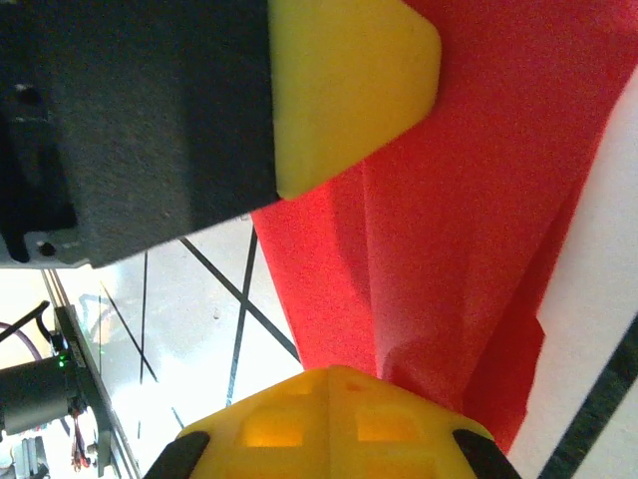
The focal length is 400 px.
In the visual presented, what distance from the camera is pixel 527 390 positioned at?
0.230ft

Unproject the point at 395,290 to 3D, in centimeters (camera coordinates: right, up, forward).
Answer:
(1.7, -1.1, 8.9)

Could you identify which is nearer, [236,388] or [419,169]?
[419,169]

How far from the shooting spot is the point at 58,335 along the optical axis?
17.35 inches

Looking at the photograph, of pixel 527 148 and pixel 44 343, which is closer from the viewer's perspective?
pixel 527 148

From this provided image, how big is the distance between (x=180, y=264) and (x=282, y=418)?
0.128 m

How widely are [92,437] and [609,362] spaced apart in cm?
40.9

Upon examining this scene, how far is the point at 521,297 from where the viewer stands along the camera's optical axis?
0.226ft

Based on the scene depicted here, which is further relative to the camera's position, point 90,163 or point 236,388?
point 236,388

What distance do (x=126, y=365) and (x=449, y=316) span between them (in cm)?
26.5

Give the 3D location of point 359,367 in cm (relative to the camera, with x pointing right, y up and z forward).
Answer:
(1.1, -3.3, 10.4)

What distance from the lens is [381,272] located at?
0.300 ft

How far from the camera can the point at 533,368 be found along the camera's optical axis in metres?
0.069

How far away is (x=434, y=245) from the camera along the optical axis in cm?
8.1

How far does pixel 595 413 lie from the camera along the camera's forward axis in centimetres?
6.2

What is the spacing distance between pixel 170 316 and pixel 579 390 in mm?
180

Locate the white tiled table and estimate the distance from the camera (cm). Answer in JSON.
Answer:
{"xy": [189, 299], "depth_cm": 18.0}

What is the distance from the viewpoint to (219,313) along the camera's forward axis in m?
0.158
